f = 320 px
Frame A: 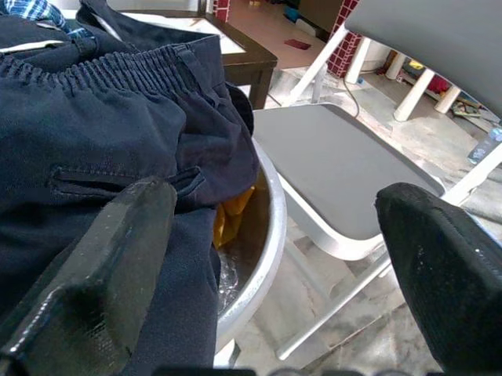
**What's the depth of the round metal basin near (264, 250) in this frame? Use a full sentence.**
From the viewpoint of this photo, the round metal basin near (264, 250) is 23.1cm away.

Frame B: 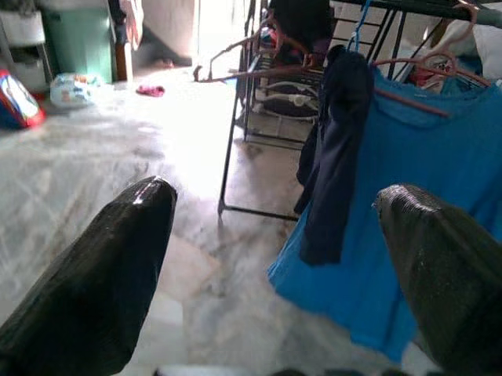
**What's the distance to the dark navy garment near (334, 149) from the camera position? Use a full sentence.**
In camera coordinates, the dark navy garment near (334, 149) has a depth of 53.0cm.

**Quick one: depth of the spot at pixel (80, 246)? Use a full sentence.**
The spot at pixel (80, 246) lies at roughly 6.5cm from the camera.

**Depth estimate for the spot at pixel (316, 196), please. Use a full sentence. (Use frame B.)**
Relative to the camera, the spot at pixel (316, 196) sits at a depth of 57.5cm.

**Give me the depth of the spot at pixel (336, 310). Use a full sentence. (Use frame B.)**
The spot at pixel (336, 310) has a depth from the camera of 83.8cm.

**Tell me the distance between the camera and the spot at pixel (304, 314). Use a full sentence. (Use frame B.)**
From the lens, the spot at pixel (304, 314) is about 92.5cm away.

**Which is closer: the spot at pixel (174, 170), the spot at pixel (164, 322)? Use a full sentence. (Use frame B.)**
Of the two, the spot at pixel (174, 170) and the spot at pixel (164, 322), the one nearest the camera is the spot at pixel (164, 322).

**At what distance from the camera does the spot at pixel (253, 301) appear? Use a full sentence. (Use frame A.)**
By my estimate, the spot at pixel (253, 301) is 19.0cm from the camera.

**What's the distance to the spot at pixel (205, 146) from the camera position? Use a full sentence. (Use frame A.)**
The distance from the camera to the spot at pixel (205, 146) comes out to 19.7cm.

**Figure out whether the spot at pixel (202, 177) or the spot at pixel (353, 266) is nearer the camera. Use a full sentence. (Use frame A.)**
Between the spot at pixel (353, 266) and the spot at pixel (202, 177), the one more in the foreground is the spot at pixel (202, 177).

